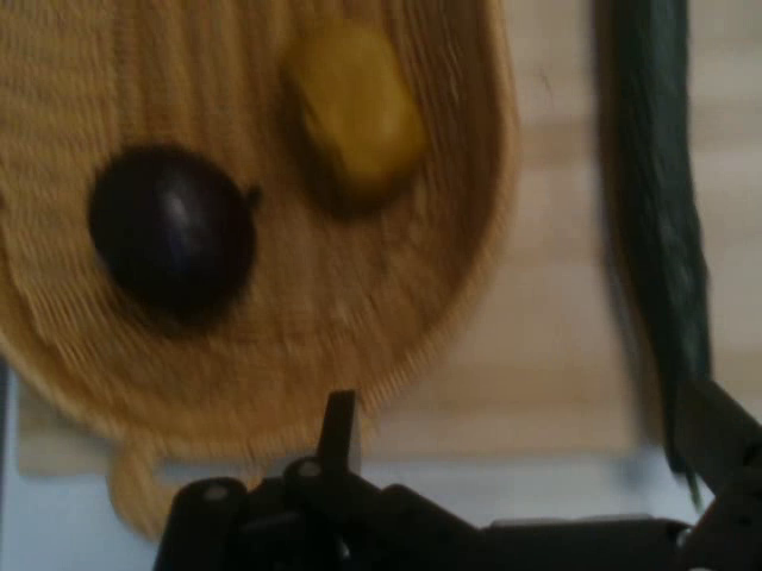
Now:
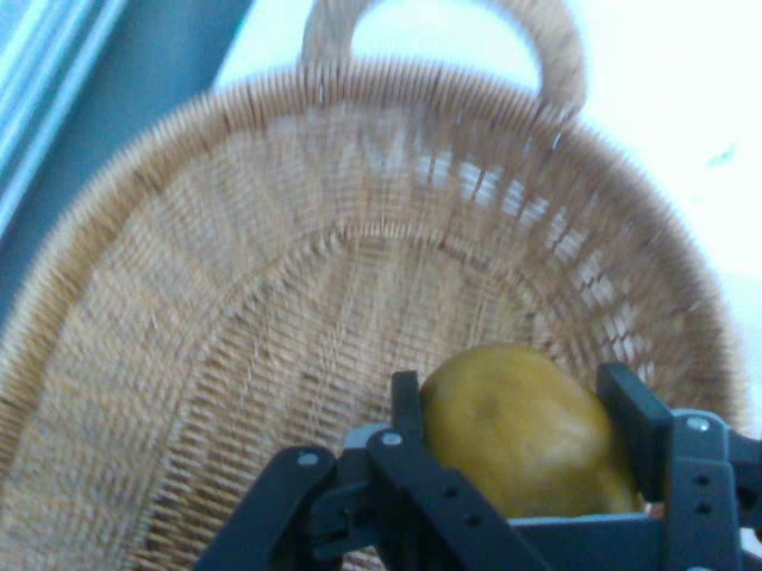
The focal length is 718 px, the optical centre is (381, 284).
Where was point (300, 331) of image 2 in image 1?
out of view
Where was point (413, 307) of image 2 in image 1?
out of view
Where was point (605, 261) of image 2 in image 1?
out of view
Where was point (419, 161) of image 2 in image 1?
out of view
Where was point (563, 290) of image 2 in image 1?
out of view
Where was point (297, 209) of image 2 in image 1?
out of view
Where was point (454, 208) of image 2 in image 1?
out of view
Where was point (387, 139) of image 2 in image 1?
out of view
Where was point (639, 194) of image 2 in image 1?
out of view
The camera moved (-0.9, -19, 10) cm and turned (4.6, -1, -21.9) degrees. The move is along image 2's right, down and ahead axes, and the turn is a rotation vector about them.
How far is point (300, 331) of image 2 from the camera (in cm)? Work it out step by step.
Same point in image 1: out of view, so can't triangulate
Estimated depth: about 32.6 cm
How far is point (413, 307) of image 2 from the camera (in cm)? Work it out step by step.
Same point in image 1: out of view, so can't triangulate
Estimated depth: about 32.5 cm
